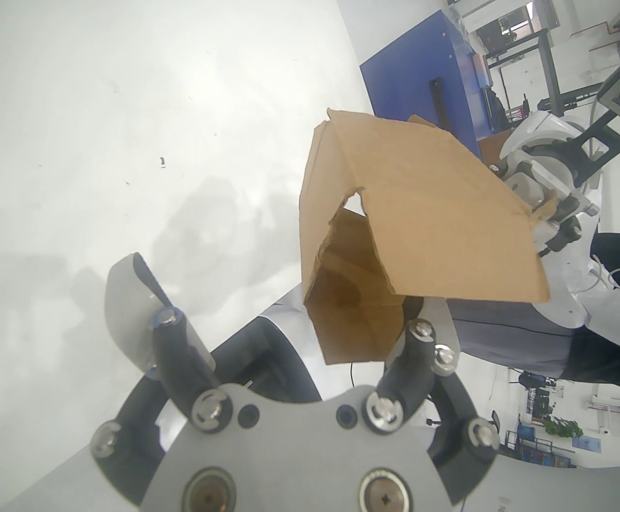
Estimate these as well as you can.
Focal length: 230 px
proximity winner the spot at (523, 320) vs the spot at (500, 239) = spot at (500, 239)
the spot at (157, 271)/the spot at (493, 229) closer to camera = spot at (493, 229)
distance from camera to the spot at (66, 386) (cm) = 17.9
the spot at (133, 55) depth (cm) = 22.7
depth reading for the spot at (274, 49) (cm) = 36.3
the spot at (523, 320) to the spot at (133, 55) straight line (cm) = 84.5
